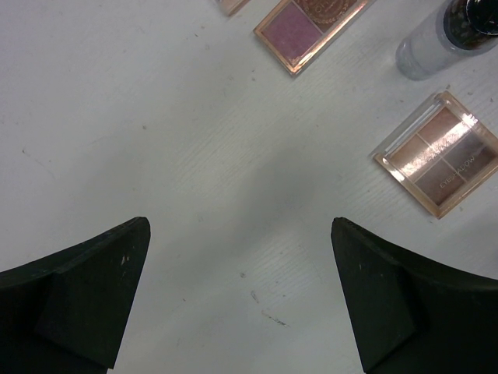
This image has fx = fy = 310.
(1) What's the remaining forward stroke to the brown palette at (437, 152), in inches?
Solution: approximately 3.2 in
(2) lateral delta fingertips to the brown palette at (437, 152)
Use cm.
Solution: right: 14.4 cm
